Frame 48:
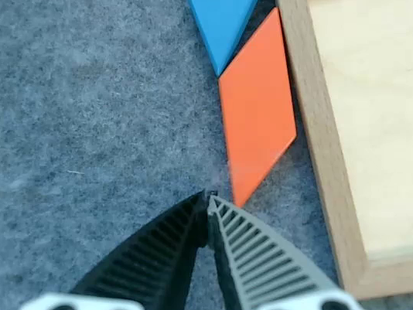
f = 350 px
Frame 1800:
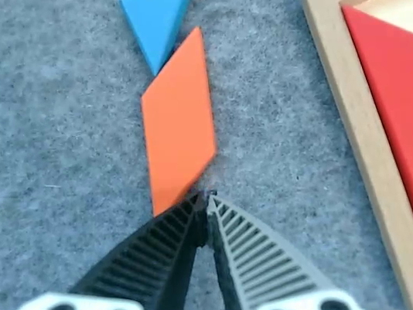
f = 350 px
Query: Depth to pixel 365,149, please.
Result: 11.7 centimetres, roughly.
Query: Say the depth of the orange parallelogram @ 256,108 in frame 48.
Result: 12.2 centimetres.
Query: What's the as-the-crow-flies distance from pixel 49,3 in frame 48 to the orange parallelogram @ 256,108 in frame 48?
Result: Best guess: 9.6 centimetres.
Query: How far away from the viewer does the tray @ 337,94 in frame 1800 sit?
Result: It's roughly 12.1 centimetres from the lens.
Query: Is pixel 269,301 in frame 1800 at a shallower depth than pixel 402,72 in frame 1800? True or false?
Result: true
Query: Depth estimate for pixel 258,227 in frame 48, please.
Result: Depth: 9.8 centimetres.
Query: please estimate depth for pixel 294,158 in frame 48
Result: 12.8 centimetres from the camera.
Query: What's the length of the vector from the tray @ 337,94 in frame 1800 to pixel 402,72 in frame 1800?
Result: Approximately 2.2 centimetres.
